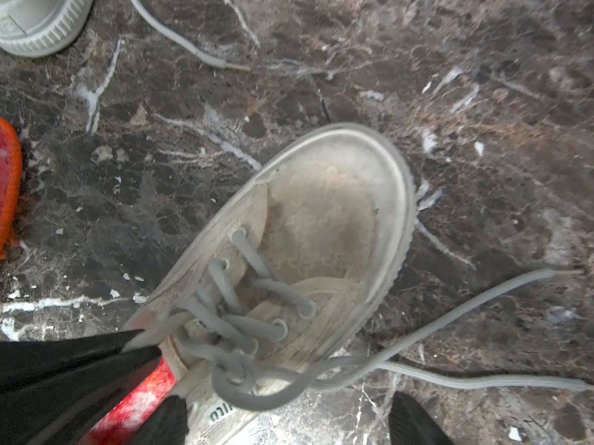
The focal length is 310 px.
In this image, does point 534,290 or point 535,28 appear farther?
point 535,28

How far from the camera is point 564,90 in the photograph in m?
0.205

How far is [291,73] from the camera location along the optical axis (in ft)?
0.718

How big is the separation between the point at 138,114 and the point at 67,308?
5.31 inches

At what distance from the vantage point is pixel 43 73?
0.232 meters

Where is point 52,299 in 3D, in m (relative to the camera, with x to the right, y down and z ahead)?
(-0.169, 0.049, 0.205)

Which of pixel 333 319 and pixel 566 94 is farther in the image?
pixel 566 94

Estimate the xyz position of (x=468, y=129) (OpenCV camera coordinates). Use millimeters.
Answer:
(109, -55, 205)

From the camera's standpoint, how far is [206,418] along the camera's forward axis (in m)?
0.125

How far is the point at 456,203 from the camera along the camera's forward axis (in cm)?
19.9

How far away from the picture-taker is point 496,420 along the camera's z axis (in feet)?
0.587

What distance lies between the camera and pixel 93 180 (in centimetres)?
21.6

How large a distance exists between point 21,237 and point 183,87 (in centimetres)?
15.3

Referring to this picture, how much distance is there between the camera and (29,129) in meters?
0.226

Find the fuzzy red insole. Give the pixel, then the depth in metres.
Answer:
[114, 429], 0.176 metres

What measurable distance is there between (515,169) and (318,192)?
0.132 meters

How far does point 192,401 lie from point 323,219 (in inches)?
3.73
